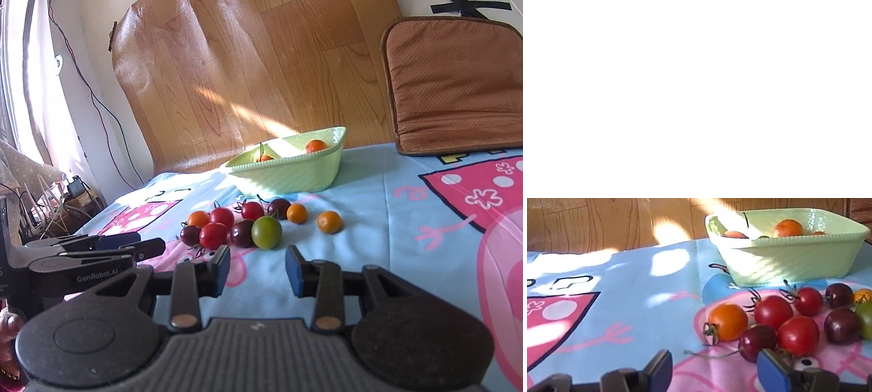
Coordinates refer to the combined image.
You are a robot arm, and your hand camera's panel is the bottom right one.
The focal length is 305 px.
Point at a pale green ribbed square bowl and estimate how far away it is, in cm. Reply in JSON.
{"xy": [787, 255], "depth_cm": 28.3}
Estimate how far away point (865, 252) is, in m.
0.383
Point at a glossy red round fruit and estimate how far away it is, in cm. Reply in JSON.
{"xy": [799, 336], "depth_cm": 19.7}
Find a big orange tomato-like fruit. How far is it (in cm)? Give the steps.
Location: (728, 320)
Edges: (717, 329), (744, 311)
Size in pixels = √((744 - 717)² + (329 - 311)²) = 32 px
Actual size ≈ 2.5 cm
Distance = focal length × actual size / size in pixels = 305 × 2.5 / 32 = 23.8 cm
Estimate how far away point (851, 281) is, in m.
0.299
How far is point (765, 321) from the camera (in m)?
0.224
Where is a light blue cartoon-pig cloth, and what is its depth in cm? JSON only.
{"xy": [631, 299], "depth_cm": 30.1}
